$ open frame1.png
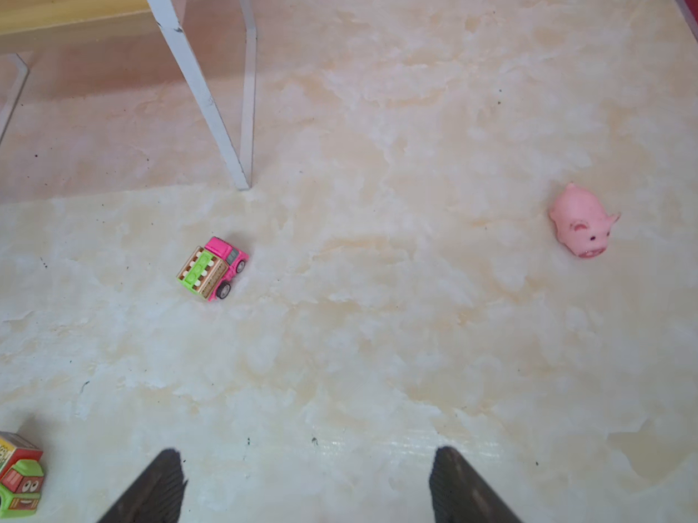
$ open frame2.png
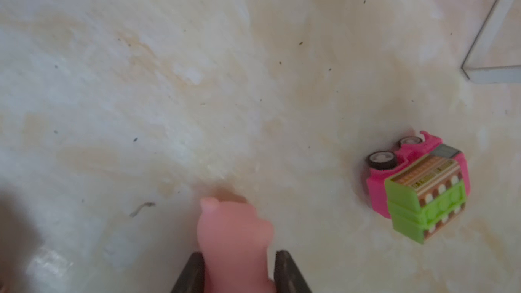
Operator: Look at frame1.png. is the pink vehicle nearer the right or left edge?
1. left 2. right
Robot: 1
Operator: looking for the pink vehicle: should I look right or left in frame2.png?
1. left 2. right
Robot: 2
